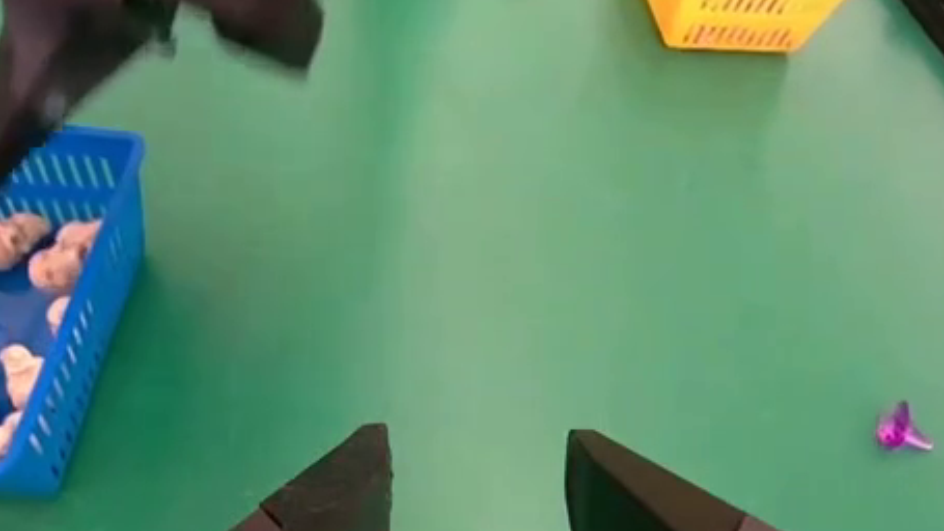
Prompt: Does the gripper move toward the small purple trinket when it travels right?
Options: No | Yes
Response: Yes

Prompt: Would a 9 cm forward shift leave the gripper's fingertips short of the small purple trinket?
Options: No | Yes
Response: Yes

